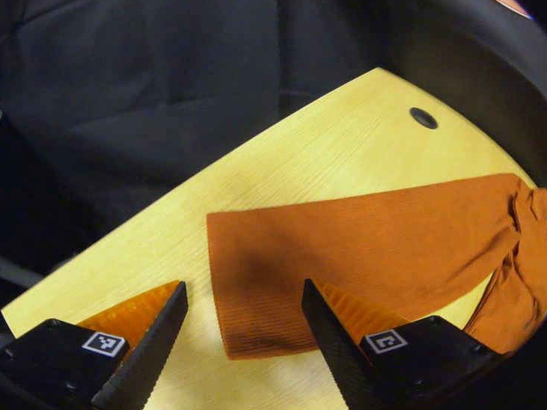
Prompt: Which sits in front relative to the camera, pixel (203, 259) or pixel (151, 137)?
Response: Pixel (203, 259).

Prompt: Which of these two is further from the camera: pixel (230, 196), the cuff located at (250, 302)?
Response: Pixel (230, 196).

Prompt: What's the depth of pixel (194, 18) in this frame (cm)? Roughly is fine.
Response: 31 centimeters.

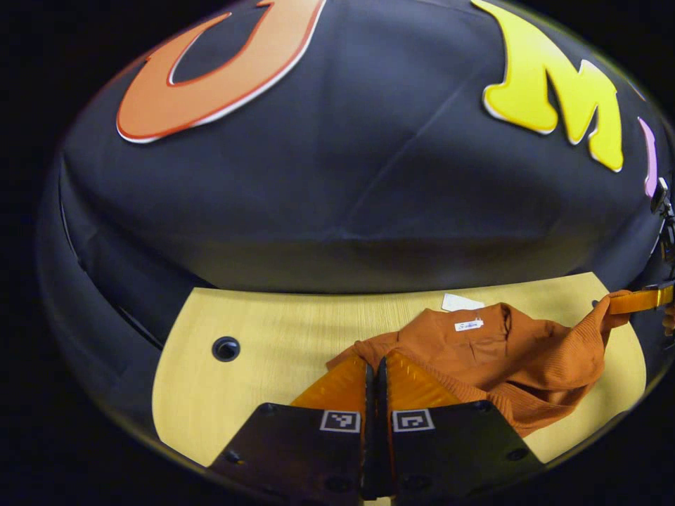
Prompt: Which sits in front relative to the camera, pixel (279, 100) or pixel (306, 405)?
Response: Pixel (306, 405).

Prompt: Which of these two is further from the camera: pixel (419, 410), pixel (335, 171)?
Response: Pixel (335, 171).

Prompt: What's the depth of pixel (264, 102) in this frame (cm)? Roughly is fine.
Response: 14 centimeters.

